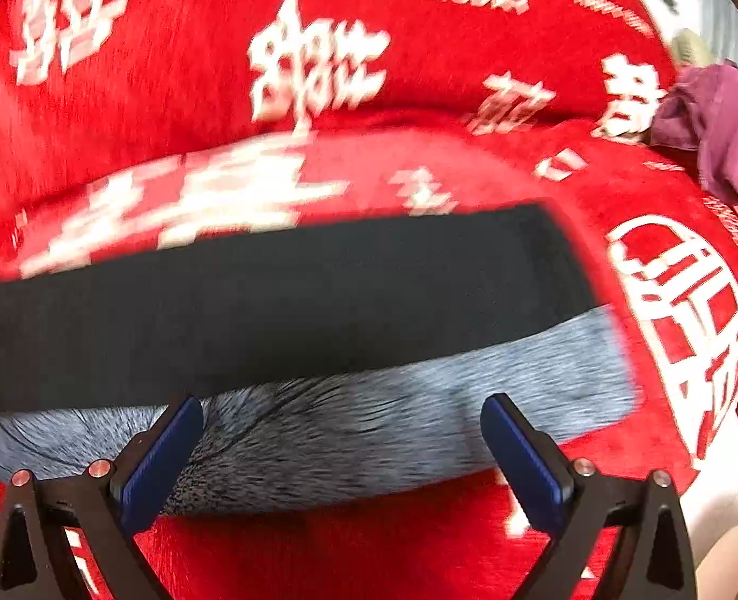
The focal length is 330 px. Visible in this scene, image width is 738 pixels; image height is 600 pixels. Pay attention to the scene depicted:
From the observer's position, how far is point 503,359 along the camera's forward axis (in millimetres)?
143

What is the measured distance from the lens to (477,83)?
1.326 feet

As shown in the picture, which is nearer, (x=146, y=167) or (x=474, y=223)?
(x=474, y=223)

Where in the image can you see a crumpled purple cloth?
[713, 118]

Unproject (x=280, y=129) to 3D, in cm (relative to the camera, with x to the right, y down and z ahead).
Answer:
(-11.6, -23.3, 39.8)

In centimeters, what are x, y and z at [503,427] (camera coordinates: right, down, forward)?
(4.3, 4.0, 9.4)

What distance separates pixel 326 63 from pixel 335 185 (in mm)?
221

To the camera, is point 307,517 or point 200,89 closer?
point 307,517

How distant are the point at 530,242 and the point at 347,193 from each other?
148 mm

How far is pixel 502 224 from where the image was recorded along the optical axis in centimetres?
19.3

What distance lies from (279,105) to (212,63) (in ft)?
0.367

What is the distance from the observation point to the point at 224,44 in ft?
0.978

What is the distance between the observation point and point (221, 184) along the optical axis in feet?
0.976

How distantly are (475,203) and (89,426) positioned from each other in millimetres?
304

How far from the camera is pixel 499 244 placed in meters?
0.184

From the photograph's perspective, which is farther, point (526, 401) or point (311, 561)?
point (526, 401)

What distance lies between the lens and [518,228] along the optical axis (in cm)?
19.1

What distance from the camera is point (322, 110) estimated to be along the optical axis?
1.286ft
